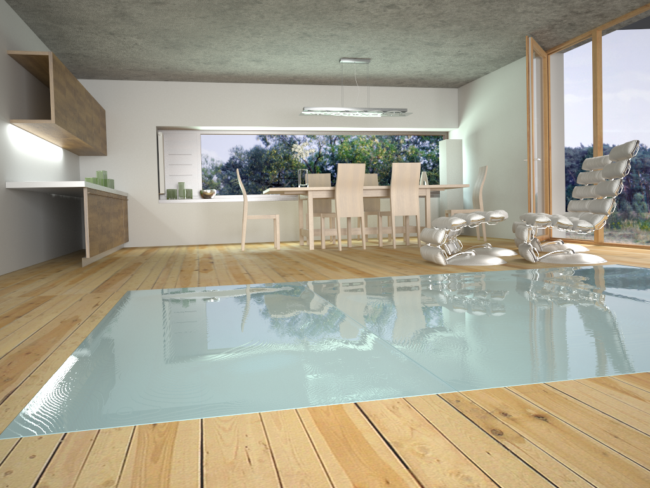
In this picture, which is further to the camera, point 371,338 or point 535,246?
point 535,246

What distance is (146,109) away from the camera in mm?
8328

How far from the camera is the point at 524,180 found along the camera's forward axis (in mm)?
7583

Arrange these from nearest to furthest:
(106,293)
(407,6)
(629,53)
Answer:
(106,293), (407,6), (629,53)

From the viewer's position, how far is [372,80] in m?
8.66

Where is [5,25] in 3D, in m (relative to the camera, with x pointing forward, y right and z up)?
(5.09, -2.89, 1.82)

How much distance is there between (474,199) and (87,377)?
6.73 m

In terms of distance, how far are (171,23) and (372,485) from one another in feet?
18.8

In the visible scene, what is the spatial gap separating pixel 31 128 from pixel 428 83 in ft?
19.2

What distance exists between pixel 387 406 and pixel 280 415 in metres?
0.26

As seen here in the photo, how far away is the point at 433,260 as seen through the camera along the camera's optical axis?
4.65m

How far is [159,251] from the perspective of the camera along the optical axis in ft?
23.5

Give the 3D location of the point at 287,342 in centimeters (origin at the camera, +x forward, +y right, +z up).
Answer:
(208, -14, -43)

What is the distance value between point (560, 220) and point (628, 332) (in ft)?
8.42

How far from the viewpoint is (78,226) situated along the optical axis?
312 inches

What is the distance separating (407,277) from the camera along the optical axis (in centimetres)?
392

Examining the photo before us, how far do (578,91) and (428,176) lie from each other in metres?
12.6

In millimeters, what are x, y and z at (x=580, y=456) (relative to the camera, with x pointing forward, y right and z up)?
(1088, 494, -443)

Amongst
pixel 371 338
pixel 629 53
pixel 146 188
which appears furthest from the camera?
pixel 146 188

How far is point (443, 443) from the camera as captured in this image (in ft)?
3.82

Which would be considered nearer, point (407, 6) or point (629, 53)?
point (407, 6)

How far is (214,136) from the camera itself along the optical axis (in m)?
8.98

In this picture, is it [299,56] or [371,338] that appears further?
[299,56]
